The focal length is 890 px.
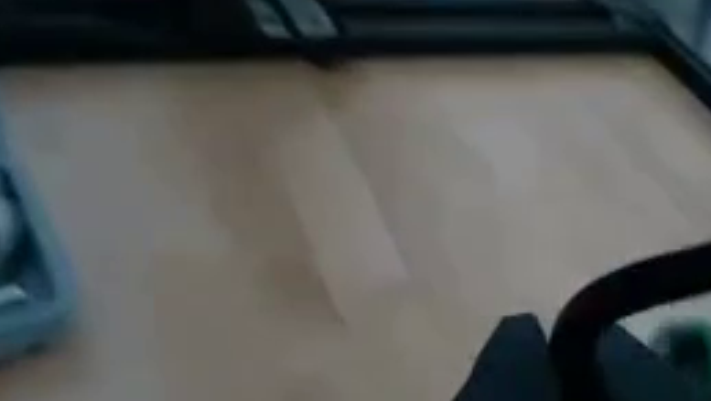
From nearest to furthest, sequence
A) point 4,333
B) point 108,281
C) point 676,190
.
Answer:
point 4,333
point 108,281
point 676,190

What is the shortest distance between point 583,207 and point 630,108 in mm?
152

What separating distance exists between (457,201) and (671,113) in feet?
0.764

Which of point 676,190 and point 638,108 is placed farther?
point 638,108

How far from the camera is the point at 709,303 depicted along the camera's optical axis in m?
0.486

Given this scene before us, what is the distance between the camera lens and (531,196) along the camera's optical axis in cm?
55.0

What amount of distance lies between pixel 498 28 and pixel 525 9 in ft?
0.180

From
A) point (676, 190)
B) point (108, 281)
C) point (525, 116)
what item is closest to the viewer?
point (108, 281)

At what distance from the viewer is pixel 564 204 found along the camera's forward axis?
1.792ft

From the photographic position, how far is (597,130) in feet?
2.062

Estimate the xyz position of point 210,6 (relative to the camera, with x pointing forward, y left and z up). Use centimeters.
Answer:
(61.2, 9.4, 12.9)

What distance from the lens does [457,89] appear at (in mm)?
650

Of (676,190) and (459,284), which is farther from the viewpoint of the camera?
(676,190)

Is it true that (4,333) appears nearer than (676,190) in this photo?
Yes

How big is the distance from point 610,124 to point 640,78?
0.315 ft

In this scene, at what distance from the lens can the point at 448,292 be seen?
1.539 ft

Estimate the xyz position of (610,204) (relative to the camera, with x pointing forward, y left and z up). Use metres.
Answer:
(0.552, -0.163, -0.003)

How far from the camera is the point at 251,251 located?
0.478 m

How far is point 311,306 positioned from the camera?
44.9cm

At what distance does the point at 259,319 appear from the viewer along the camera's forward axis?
0.438 m

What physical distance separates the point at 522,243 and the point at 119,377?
0.231m

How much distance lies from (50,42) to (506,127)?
0.301m

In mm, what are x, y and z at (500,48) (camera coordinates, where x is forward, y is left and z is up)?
(701, -117, 121)
